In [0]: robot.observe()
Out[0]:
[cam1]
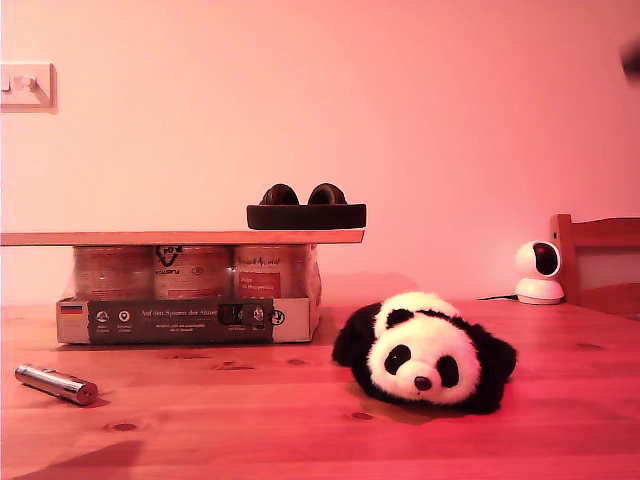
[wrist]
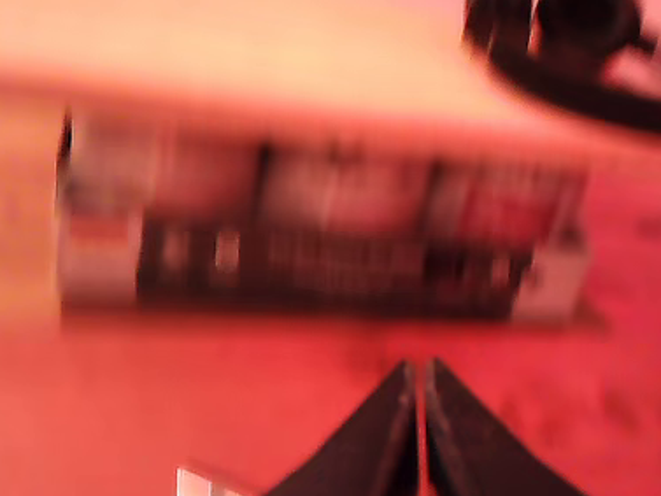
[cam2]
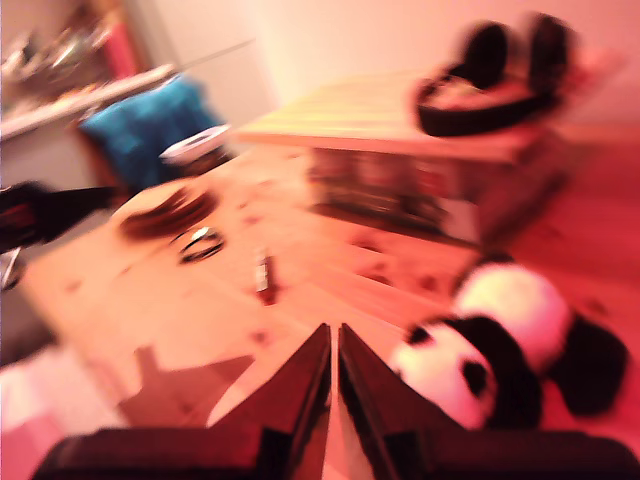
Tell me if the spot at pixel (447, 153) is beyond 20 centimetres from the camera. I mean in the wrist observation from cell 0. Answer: yes
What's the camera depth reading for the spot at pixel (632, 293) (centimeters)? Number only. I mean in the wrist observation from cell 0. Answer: 56.8
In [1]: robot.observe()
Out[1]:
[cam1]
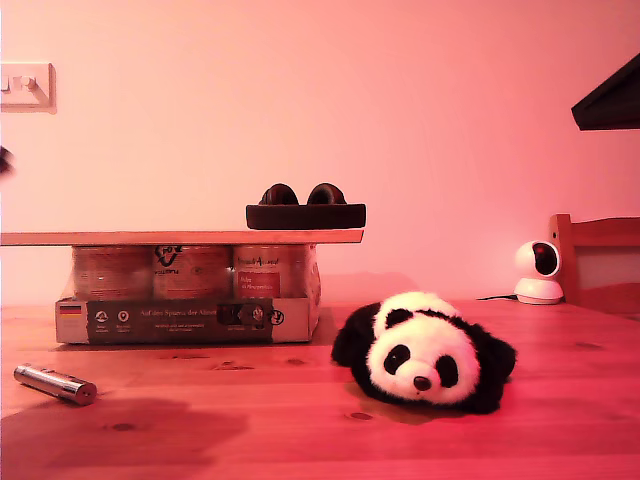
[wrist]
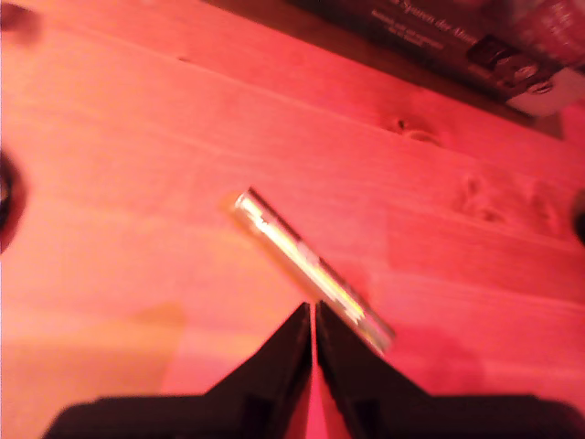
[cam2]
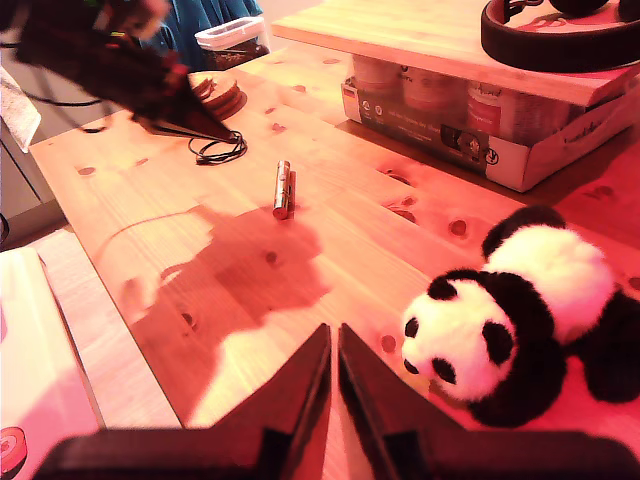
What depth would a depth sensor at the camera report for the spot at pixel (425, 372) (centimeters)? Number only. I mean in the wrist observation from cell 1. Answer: 24.3
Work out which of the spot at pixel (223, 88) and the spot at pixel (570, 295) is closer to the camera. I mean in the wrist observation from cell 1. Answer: spot at pixel (223, 88)
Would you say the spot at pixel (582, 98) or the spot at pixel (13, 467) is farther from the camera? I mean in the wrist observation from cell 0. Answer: spot at pixel (582, 98)
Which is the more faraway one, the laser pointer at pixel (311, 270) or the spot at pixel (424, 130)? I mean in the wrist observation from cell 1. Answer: spot at pixel (424, 130)
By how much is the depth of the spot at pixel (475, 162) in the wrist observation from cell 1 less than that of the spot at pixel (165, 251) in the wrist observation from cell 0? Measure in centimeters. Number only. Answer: 11.9
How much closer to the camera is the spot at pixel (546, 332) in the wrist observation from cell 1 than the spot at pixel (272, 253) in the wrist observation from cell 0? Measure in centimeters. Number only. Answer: 15.1
